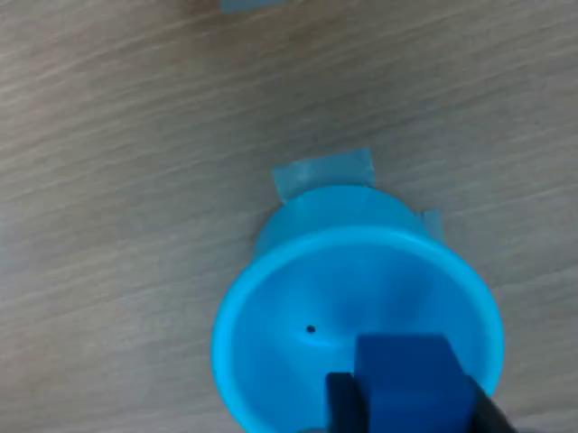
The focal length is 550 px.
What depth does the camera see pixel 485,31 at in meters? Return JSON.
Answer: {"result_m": 0.222}
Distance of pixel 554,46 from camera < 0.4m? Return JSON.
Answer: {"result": true}
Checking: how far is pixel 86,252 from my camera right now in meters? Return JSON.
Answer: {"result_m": 0.261}
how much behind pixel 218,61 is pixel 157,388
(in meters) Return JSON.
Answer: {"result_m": 0.059}
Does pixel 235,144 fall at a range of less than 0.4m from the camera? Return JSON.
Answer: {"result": true}
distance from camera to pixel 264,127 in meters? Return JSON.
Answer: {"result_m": 0.238}
